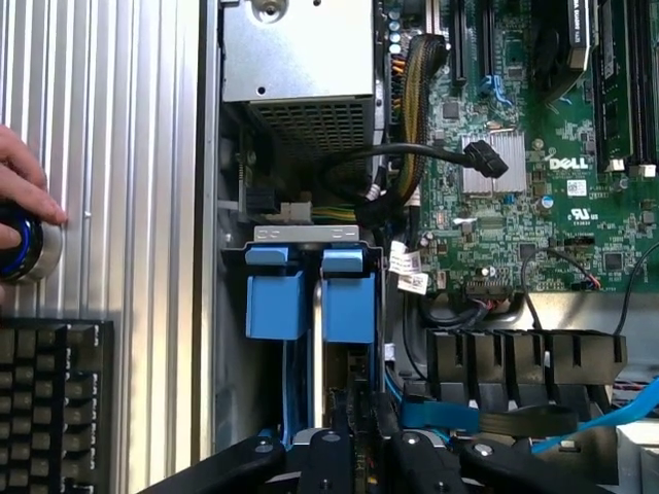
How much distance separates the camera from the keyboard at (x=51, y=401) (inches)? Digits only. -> 12.1
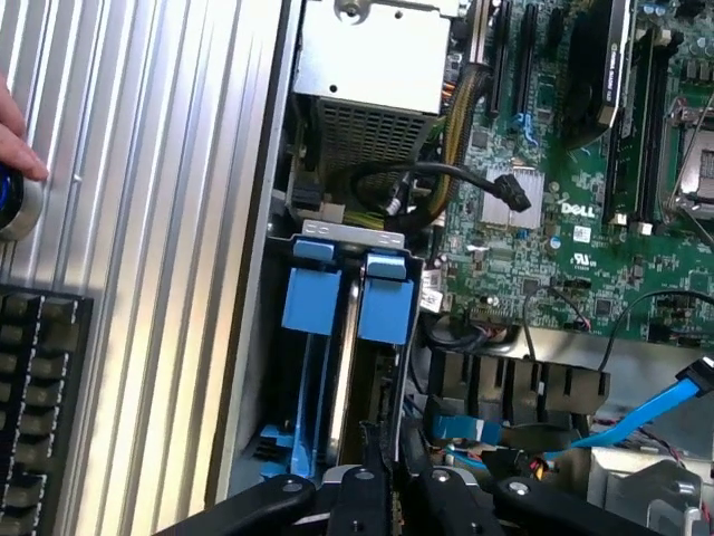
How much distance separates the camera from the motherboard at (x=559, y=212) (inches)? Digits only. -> 13.3
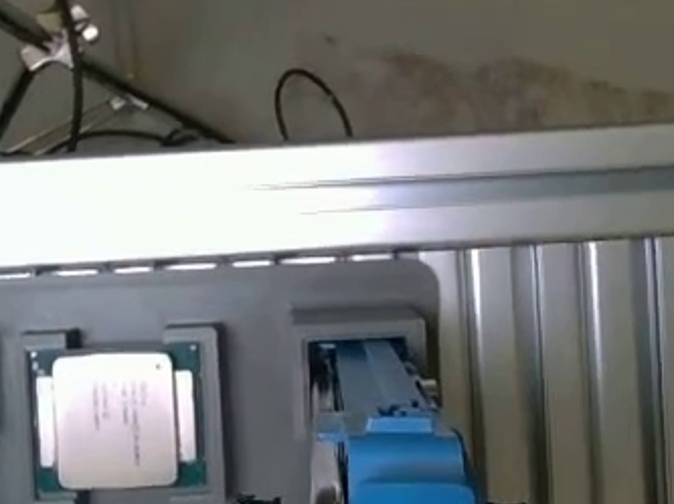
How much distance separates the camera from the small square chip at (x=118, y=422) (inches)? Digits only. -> 9.6
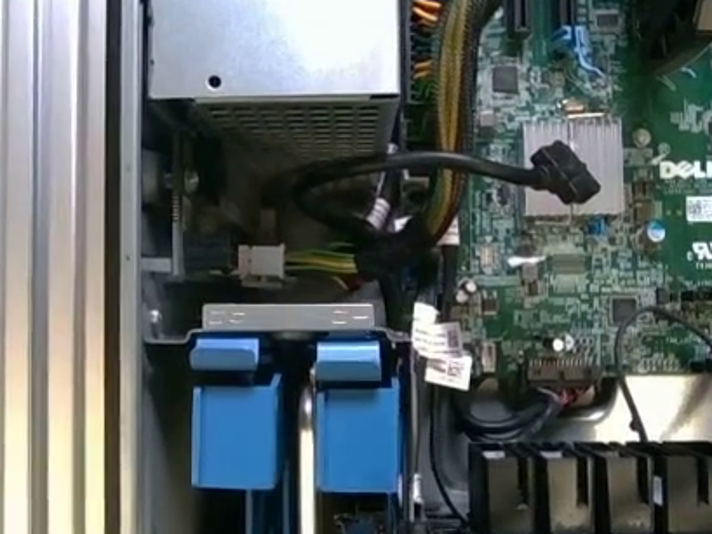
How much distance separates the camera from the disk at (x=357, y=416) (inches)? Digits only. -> 6.8
